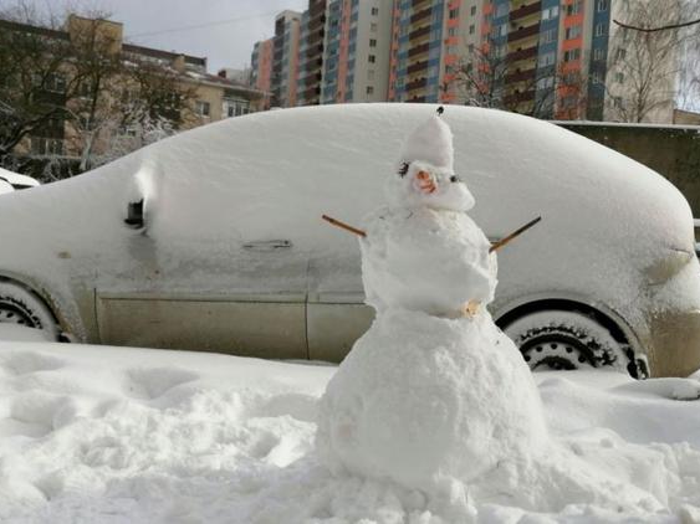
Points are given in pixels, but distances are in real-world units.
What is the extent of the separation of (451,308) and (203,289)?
2.07m

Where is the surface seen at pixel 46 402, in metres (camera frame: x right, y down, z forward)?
(-1.42, 0.66, 3.16)

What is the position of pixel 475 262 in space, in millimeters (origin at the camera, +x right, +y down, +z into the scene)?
(410, 2, 2183)

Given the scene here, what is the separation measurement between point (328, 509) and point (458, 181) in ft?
3.80

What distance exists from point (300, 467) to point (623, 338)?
2036 millimetres

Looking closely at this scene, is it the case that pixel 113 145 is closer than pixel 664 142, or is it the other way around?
pixel 664 142

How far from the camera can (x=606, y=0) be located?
124 feet

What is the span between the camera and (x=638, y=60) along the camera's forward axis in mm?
32177

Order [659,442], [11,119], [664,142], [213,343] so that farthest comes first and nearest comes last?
[11,119] → [664,142] → [213,343] → [659,442]

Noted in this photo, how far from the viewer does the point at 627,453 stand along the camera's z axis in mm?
2558

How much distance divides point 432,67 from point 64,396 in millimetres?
73574

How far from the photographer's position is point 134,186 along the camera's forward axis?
3.95m

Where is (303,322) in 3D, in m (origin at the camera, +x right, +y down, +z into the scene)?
(-0.26, 0.34, 3.80)

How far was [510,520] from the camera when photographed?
201 centimetres

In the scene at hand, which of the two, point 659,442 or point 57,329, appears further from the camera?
point 57,329

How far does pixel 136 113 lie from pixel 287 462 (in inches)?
1224

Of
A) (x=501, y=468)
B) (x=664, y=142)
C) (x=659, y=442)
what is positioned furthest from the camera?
(x=664, y=142)

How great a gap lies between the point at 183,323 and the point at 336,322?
0.91 meters

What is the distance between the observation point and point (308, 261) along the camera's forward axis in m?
3.81

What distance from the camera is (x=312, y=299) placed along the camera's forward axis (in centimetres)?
378

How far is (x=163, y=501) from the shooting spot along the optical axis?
2.33m

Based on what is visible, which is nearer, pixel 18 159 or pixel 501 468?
pixel 501 468

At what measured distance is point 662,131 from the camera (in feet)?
53.1
